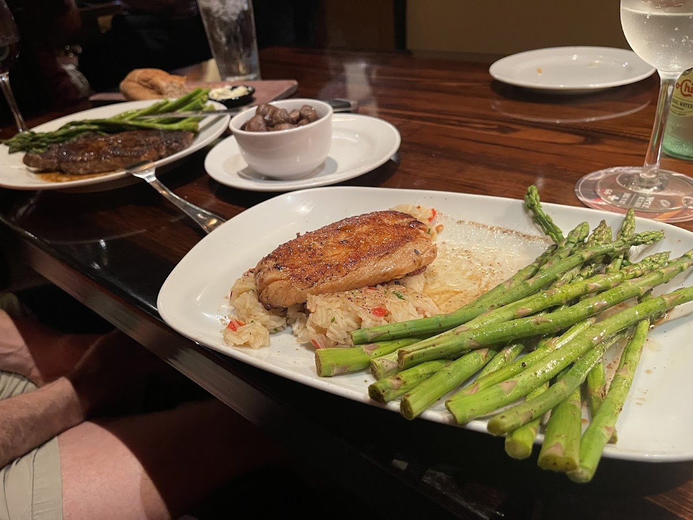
Of the two, the knife and the grilled salmon fillet, the one nearest the camera is the grilled salmon fillet.
The estimated length of the knife is 22.8 cm.
distance from the white saucer at pixel (x=337, y=166) to the asparagus spear at pixel (x=500, y=295) is roughly 25.4 cm
Edge to edge, the asparagus spear at pixel (x=500, y=295) spans 1.0 cm.
The width of the white bowl is 7.4 cm.
Depth comparison of the white saucer at pixel (x=337, y=166) and the asparagus spear at pixel (x=500, y=295): the farther is the white saucer.
At its longest, the white saucer at pixel (x=337, y=166) measures roughly 17.0 cm.
